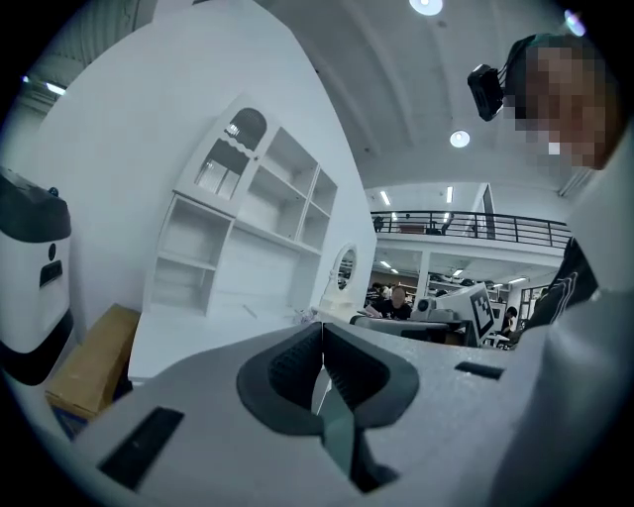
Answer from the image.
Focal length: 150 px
What's the range from the camera to the desk located at (198, 338)? (in m)
Around 0.417 m
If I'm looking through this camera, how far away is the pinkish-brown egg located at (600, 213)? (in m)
No pinkish-brown egg in this image
